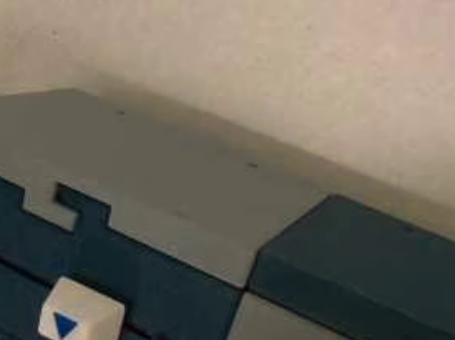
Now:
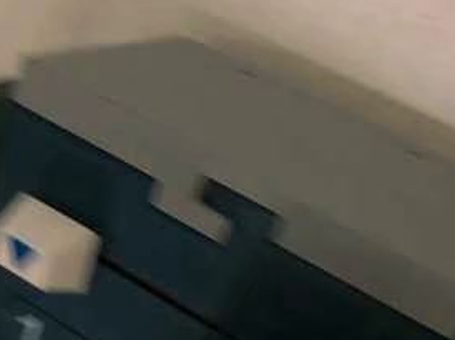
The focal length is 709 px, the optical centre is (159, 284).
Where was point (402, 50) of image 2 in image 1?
[244, 87]
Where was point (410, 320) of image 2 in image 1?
[208, 275]
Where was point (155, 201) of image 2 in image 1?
[24, 205]
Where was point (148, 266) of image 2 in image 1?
[25, 256]
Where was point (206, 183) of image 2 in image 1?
[58, 187]
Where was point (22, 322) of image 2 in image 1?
out of view
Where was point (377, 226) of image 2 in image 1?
[181, 208]
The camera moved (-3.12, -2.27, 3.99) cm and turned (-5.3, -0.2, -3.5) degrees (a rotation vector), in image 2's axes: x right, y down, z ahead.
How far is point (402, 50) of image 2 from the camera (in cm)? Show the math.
In image 1: (244, 87)
Lens distortion: small
Corrected for the turn = (244, 87) rotated by (5.3, 0.2, 3.5) degrees = (263, 20)
Parallax in x = 263 - 402 = -139 px
Pixels from centre = 263 - 159 = 104 px
Depth = (focal length · move right - pixels from centre · move ahead) / parallax = (709 · (-3.12) - 104 · 3.99) / (-139) = (-2212.08 - 414.96) / (-139) = -2627.04 / (-139) = 18.9 cm
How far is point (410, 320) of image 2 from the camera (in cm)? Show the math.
In image 1: (208, 275)
Lens distortion: small
Corrected for the turn = (208, 275) rotated by (5.3, 0.2, 3.5) degrees = (213, 212)
Parallax in x = 213 - 410 = -197 px
Pixels from centre = 213 - 159 = 54 px
Depth = (focal length · move right - pixels from centre · move ahead) / parallax = (709 · (-3.12) - 54 · 3.99) / (-197) = (-2212.08 - 215.46) / (-197) = -2427.54 / (-197) = 12.3 cm
